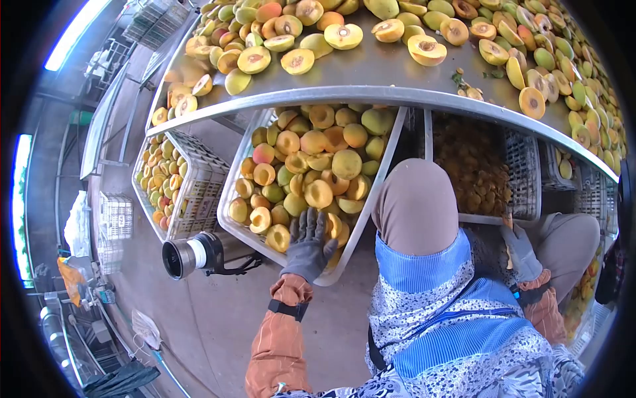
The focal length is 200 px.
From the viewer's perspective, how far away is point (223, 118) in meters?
0.431

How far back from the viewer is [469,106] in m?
0.195

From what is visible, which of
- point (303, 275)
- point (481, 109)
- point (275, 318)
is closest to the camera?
point (481, 109)

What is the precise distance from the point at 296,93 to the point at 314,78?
0.100 metres

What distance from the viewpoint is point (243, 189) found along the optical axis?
503 mm

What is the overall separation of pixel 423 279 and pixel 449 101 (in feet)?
0.826

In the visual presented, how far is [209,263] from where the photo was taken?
49.7 centimetres

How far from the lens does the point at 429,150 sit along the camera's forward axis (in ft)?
1.221

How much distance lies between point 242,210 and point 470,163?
0.661 meters

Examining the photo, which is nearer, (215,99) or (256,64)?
(256,64)

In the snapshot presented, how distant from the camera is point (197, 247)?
46.6 centimetres

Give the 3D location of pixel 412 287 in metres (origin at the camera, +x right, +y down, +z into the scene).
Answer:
(0.132, 0.123, 0.269)

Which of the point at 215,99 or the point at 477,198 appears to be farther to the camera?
the point at 477,198

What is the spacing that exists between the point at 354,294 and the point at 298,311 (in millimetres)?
419

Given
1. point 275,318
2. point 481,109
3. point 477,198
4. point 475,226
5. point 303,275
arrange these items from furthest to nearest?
point 475,226 → point 477,198 → point 303,275 → point 275,318 → point 481,109

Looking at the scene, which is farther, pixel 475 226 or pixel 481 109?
pixel 475 226

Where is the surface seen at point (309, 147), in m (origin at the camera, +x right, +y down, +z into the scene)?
(-0.035, -0.132, 0.450)

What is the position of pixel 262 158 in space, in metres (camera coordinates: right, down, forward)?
(-0.155, -0.116, 0.481)

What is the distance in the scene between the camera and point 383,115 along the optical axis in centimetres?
40.5

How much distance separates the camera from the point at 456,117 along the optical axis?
54.9cm

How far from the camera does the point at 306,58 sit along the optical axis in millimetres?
282

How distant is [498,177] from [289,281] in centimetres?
64.6

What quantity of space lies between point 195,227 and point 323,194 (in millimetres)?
605
